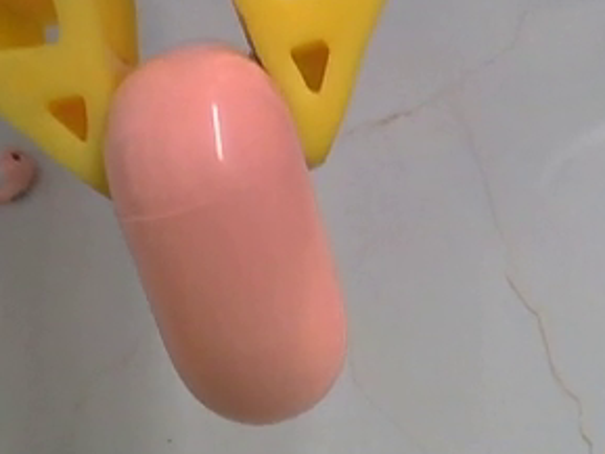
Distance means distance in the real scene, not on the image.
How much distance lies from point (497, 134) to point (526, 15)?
0.055m

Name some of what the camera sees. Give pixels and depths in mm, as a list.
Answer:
- case (229, 262): 89 mm

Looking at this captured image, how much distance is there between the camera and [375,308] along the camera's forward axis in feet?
1.005

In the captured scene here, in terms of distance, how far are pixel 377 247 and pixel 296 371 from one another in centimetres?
21.8

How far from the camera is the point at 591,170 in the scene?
1.003 ft

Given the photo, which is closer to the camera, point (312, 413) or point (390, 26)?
point (312, 413)

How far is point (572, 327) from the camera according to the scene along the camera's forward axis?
289 mm

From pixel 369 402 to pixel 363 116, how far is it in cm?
11.3

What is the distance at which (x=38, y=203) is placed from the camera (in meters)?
0.353

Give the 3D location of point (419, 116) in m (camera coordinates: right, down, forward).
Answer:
(0.047, -0.045, 0.327)

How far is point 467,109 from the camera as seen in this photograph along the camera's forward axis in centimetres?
32.4

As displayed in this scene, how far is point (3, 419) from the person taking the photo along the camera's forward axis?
324 millimetres

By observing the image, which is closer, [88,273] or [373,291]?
[373,291]

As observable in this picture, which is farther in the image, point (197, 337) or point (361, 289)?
point (361, 289)

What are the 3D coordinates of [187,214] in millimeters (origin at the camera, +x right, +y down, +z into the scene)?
(-12, -1, 87)

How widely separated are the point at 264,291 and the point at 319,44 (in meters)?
0.032

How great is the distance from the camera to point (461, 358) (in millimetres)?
294

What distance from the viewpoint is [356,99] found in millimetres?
336
